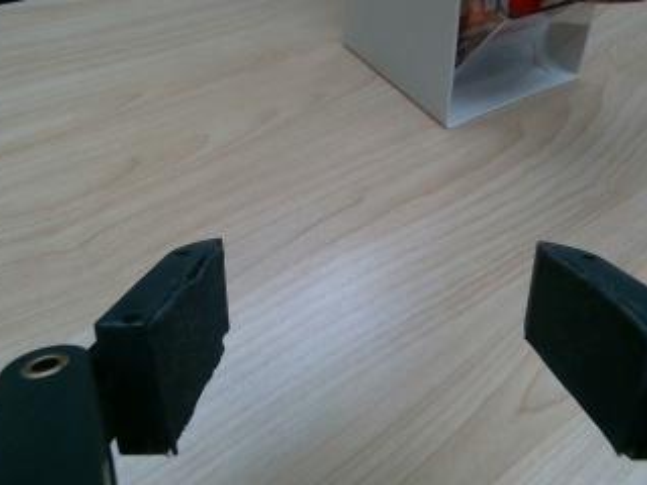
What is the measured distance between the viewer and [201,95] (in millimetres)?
296

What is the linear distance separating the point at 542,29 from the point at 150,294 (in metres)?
0.37

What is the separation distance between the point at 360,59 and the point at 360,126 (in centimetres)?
8.3

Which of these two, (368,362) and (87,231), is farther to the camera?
(87,231)

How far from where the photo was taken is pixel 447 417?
0.562ft

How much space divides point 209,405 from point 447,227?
146 mm

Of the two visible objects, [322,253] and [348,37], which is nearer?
[322,253]

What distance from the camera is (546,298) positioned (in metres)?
0.09

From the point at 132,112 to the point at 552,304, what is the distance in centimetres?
27.5

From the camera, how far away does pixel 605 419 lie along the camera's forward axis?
0.243 ft

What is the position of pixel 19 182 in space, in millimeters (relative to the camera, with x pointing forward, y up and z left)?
(240, 32, 165)

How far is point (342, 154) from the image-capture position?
10.47 inches

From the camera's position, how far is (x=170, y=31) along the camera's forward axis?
0.35 metres

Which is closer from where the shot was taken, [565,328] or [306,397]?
[565,328]

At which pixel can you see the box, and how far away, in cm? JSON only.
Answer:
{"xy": [411, 51], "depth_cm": 28.3}

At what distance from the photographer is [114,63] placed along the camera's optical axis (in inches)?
12.45

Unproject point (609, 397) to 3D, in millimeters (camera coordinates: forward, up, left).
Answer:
(73, -26, -49)

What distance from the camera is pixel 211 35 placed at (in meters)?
0.35
